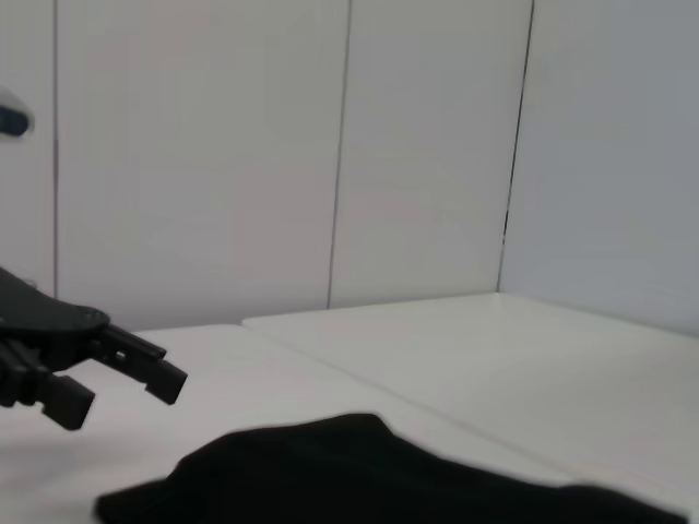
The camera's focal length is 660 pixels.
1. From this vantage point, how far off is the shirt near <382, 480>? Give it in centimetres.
That's 46.7 cm.
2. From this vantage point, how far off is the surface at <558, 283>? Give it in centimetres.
That's 118.4 cm.
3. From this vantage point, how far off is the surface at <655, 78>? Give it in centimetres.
That's 103.6 cm.
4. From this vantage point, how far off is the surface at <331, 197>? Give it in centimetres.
That's 102.4 cm.
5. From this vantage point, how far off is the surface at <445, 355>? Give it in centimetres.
That's 82.4 cm.
